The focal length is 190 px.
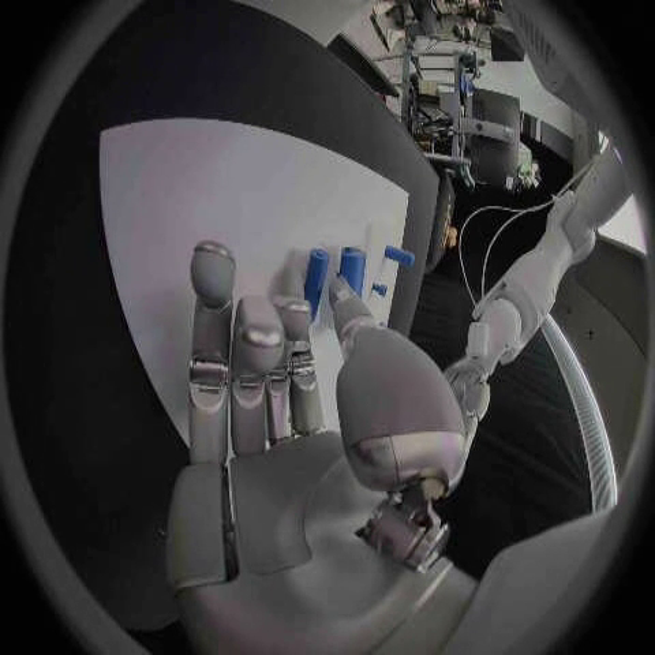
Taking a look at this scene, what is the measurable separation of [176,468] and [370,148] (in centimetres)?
32.2

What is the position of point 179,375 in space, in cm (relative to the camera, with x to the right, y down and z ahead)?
(-8.9, 2.4, 9.3)

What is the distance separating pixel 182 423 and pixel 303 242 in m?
0.144

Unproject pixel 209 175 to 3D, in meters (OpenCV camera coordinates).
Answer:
(-0.061, -0.066, 0.076)

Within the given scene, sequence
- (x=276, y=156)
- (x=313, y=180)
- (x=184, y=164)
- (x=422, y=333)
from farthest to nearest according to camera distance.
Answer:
1. (x=422, y=333)
2. (x=313, y=180)
3. (x=276, y=156)
4. (x=184, y=164)

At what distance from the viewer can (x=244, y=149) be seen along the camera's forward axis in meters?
0.085

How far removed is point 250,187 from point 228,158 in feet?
0.066

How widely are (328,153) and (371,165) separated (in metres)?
0.086

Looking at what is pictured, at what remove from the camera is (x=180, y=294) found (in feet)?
0.275

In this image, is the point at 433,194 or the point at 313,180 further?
the point at 433,194

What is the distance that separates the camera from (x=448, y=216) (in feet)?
4.221

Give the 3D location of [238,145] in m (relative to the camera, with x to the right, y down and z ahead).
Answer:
(-0.049, -0.085, 0.081)

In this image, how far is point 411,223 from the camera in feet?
1.181

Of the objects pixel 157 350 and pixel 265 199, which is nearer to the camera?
pixel 157 350

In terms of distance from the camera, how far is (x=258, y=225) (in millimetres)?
110

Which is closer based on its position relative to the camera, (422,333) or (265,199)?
(265,199)

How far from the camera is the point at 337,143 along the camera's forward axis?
0.138 meters

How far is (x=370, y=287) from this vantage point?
26.5cm

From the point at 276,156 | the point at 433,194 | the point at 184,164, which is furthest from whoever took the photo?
the point at 433,194

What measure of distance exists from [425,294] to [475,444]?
1680 mm

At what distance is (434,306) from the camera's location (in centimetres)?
191.2

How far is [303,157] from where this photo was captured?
4.62 inches

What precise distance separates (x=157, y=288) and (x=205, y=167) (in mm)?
58
